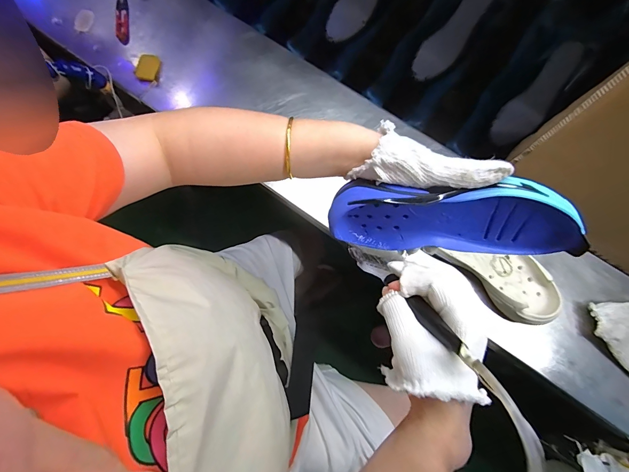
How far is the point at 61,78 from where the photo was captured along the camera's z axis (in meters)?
0.549

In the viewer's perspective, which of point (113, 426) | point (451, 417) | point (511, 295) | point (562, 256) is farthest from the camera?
point (562, 256)

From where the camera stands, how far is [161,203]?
1.221 meters

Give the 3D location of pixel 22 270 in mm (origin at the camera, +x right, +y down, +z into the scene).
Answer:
(-156, 18, 172)

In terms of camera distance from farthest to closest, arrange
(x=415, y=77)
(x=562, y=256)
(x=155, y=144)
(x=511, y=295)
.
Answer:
(x=415, y=77), (x=562, y=256), (x=511, y=295), (x=155, y=144)

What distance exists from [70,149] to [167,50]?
1.680 ft

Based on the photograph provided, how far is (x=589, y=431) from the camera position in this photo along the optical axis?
53.2 centimetres

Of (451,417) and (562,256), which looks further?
(562,256)

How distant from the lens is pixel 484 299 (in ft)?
1.670

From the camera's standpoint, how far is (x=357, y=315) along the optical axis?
1138mm

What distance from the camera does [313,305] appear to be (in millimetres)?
1182

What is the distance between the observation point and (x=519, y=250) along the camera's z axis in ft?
1.106

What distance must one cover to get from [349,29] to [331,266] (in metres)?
0.746

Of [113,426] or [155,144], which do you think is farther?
[155,144]

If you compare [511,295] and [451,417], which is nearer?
[451,417]

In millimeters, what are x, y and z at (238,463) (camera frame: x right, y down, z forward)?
(-51, 152, 217)

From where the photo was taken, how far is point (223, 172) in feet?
1.084

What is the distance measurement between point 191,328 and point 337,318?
980 mm

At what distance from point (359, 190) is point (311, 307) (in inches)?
36.25

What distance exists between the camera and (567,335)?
19.33 inches

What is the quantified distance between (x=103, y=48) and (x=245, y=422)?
0.726 m

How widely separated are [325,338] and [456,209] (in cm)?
92.3

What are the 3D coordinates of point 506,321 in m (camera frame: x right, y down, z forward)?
(0.308, 0.138, 0.520)
